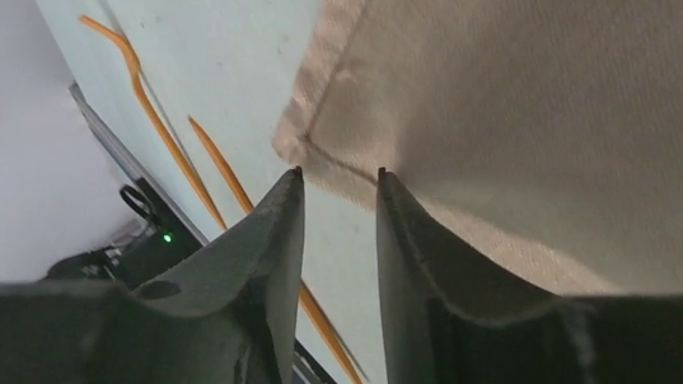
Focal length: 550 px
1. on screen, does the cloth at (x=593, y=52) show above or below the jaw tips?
above
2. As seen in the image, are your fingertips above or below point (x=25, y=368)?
above
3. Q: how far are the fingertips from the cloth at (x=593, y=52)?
approx 3.0 in
